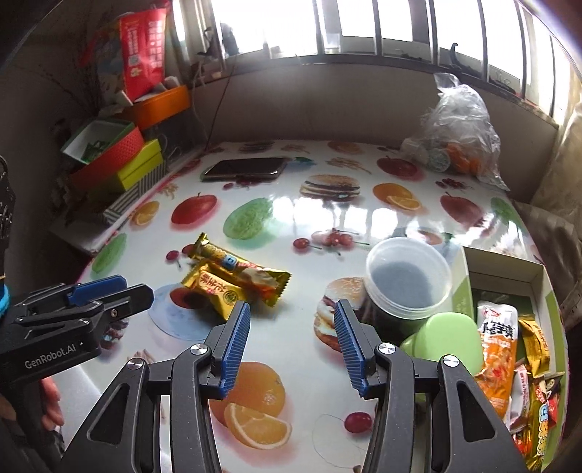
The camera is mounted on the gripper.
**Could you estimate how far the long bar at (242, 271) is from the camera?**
214 mm

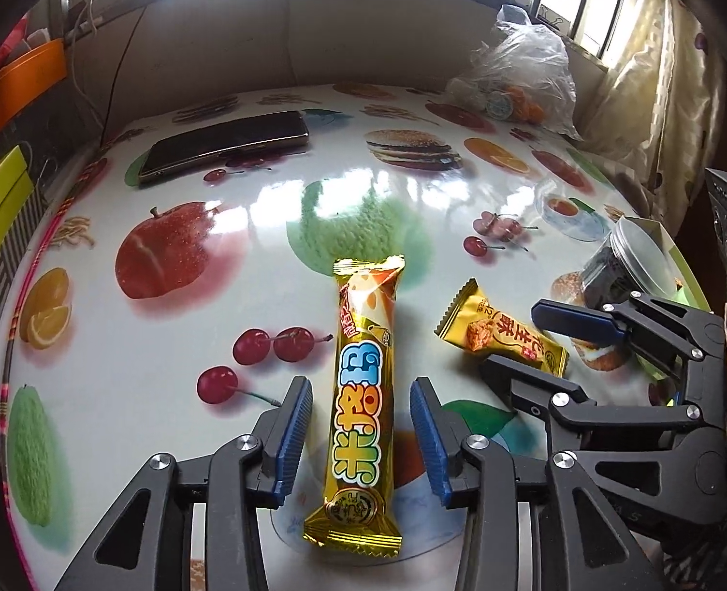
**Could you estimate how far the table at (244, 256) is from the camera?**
162 mm

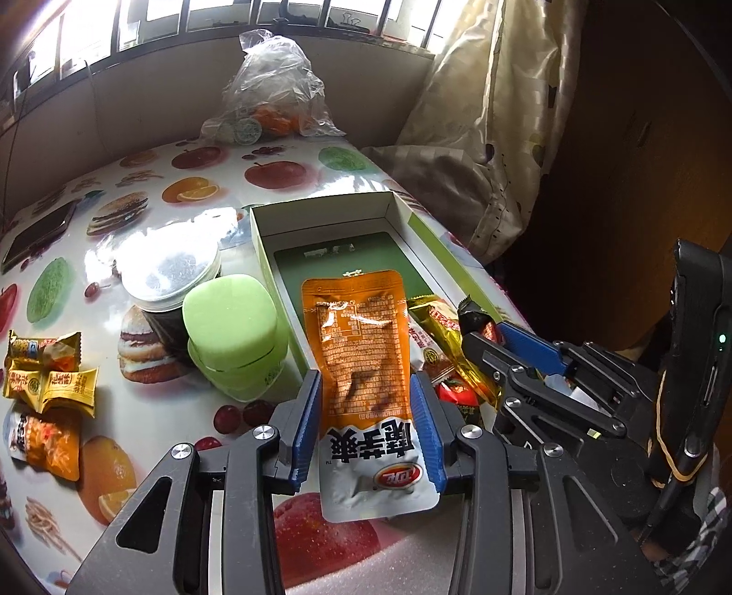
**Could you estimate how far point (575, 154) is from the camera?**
506 mm

